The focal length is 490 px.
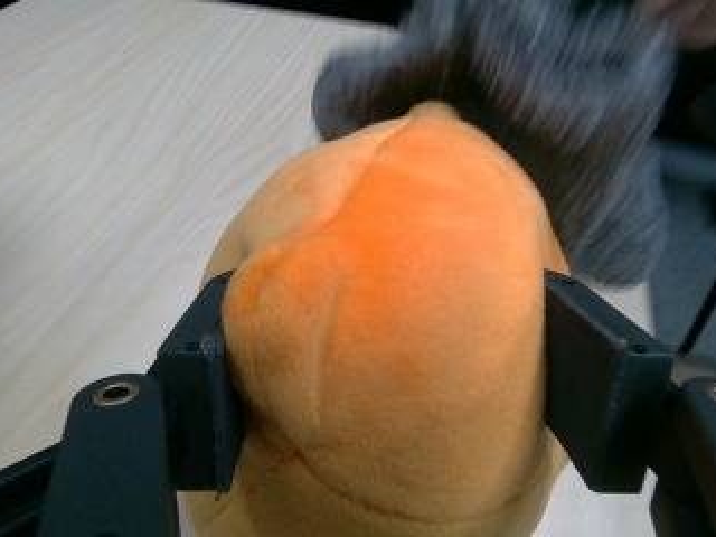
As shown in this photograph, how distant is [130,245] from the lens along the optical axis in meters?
0.277

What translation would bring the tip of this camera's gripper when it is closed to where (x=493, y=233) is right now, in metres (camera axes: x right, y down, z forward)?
(0.016, -0.013, -0.032)

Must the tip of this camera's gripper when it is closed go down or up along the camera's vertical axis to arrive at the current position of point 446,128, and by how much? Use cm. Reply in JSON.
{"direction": "up", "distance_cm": 3.6}

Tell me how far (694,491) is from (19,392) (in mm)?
251

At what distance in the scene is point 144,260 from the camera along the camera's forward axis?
26.9 centimetres

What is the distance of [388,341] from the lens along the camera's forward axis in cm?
7.4

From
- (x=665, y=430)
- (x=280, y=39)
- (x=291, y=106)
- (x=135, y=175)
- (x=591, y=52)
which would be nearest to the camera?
(x=665, y=430)

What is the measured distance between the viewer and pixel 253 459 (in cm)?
8.3

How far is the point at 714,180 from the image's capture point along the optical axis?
4.455 ft

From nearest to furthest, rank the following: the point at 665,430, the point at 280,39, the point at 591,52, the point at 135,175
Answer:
the point at 665,430
the point at 591,52
the point at 135,175
the point at 280,39

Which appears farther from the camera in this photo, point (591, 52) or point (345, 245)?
point (591, 52)

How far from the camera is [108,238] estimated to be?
28.0 cm

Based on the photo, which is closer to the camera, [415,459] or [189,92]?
[415,459]

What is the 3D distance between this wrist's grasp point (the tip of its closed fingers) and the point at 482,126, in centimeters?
7.1

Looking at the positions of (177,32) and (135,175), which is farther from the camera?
(177,32)

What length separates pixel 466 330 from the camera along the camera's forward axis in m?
0.075

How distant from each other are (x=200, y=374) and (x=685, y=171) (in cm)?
163.1

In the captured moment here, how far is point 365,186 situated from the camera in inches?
3.37

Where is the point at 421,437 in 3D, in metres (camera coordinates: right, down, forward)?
(0.010, 0.026, 0.074)

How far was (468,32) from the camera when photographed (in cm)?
14.3

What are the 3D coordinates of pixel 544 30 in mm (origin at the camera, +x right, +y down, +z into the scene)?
(54, -69, 142)

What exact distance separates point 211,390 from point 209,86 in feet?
1.234

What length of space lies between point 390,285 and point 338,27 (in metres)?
0.465

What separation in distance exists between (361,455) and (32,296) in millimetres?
246

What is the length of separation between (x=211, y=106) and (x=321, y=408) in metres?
0.351

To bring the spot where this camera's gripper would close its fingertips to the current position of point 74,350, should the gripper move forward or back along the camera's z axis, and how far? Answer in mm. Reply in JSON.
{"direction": "forward", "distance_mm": 117}

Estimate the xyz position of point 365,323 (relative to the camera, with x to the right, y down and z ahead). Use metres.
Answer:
(0.001, 0.008, 0.074)
